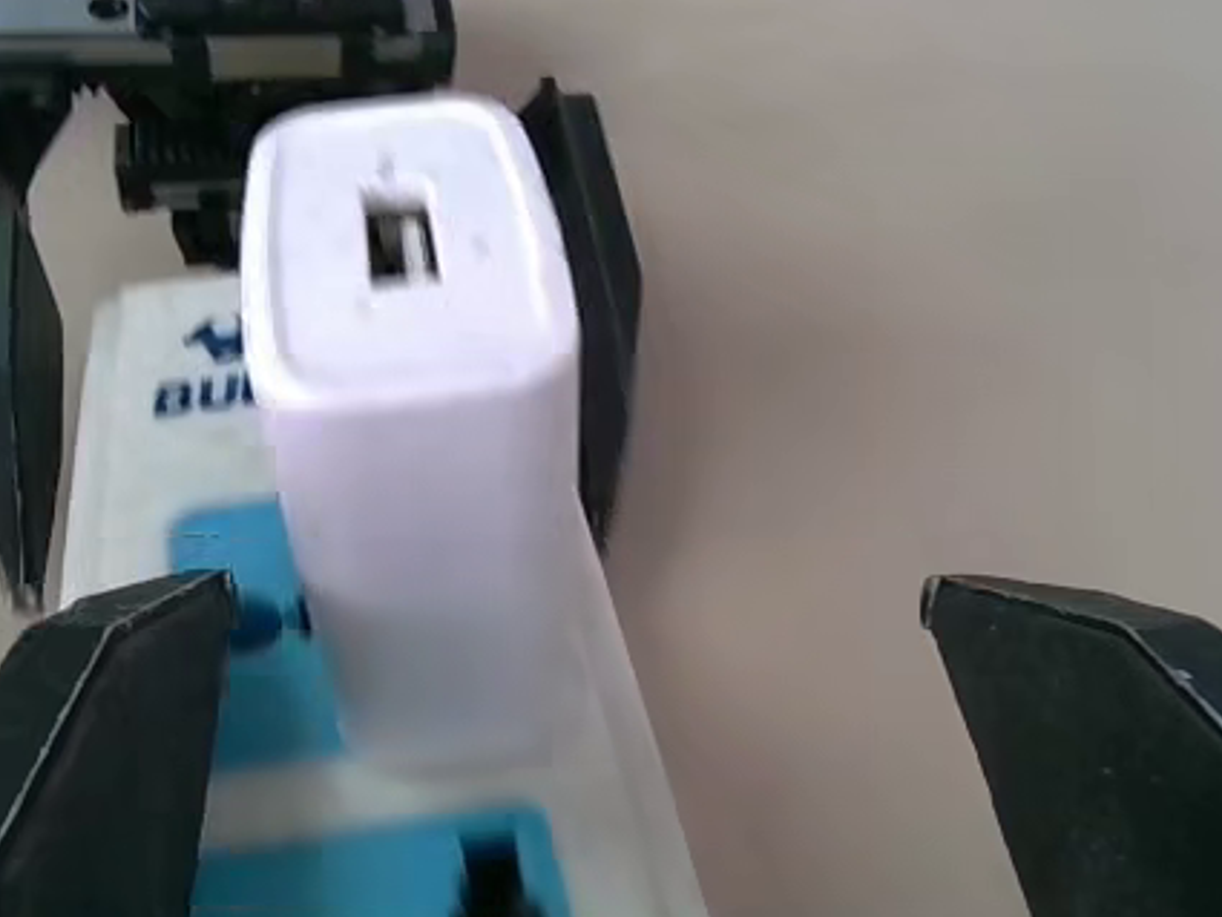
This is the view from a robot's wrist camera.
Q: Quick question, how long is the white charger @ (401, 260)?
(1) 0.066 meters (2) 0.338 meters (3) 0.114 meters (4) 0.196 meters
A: (1)
